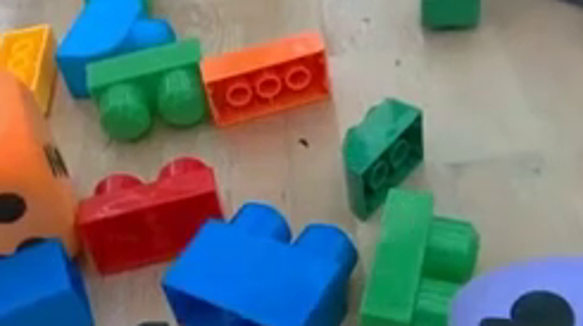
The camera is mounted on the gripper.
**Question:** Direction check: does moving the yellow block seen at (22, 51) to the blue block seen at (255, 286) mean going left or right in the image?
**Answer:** right

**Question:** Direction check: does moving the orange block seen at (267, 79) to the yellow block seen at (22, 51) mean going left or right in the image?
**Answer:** left

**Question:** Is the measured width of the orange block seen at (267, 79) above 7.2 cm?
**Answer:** No

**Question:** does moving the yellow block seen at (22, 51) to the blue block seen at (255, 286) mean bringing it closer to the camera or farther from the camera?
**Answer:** closer

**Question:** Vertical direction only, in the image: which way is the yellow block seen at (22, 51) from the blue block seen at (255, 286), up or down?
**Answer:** up

